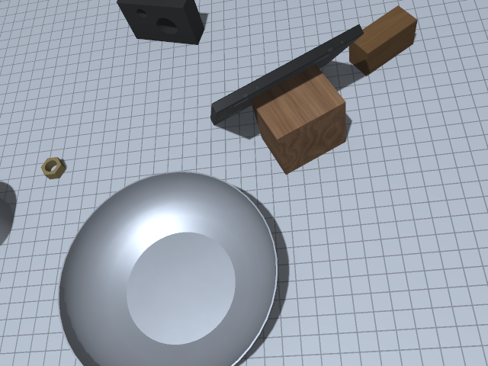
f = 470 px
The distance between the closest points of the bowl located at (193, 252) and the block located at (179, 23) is 0.181 meters.
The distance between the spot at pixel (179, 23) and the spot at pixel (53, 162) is 0.194 meters.
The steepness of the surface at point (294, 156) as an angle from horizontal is 90 degrees.
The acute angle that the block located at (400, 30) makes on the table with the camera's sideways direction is 34 degrees.
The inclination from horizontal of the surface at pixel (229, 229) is 28 degrees.
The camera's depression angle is 61 degrees.
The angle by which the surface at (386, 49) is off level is 90 degrees.
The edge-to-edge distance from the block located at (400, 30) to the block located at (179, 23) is 0.166 meters.
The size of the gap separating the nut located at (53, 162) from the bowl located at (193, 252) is 0.096 meters.
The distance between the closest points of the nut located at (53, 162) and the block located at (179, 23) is 0.168 meters.
